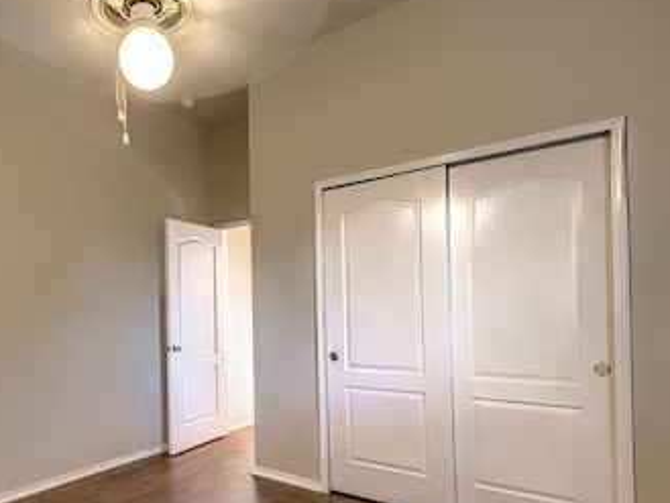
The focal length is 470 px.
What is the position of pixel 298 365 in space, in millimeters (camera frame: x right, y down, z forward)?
(-300, 830, 3329)

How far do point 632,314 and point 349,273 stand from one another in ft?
4.71

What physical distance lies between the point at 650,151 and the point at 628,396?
3.67 feet

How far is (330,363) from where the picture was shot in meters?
3.25

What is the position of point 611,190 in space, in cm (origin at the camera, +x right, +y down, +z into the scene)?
(122, -25, 269)

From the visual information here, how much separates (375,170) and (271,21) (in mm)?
1160

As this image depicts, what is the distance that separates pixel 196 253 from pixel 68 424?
75.5 inches

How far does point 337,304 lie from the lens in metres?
3.27

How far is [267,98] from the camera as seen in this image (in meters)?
3.64

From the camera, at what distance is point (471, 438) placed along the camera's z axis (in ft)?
9.43

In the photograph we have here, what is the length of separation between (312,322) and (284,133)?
140 cm

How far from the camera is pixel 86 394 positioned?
3.16 meters

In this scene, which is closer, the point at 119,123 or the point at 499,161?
the point at 499,161

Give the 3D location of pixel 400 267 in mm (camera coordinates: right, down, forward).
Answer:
(342, 125, 3123)

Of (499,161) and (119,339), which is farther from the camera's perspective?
(119,339)

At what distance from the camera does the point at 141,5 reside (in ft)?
8.31

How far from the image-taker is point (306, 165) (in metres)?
3.45

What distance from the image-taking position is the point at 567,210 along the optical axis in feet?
9.13

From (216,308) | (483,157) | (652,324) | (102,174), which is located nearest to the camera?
(652,324)

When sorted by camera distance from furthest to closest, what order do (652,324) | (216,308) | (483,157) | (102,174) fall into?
(216,308) > (102,174) > (483,157) > (652,324)

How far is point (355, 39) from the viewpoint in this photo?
339cm

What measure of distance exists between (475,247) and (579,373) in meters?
0.82

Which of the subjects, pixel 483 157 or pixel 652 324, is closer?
pixel 652 324
